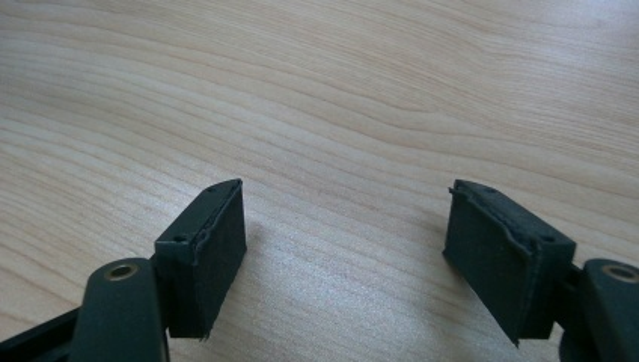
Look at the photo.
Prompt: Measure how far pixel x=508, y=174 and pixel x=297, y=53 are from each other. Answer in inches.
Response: 4.0 inches

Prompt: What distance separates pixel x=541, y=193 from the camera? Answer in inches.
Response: 4.5 inches

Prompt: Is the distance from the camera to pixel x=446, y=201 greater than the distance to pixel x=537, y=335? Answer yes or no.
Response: yes

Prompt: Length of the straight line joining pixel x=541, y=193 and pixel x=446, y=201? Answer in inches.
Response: 1.4 inches

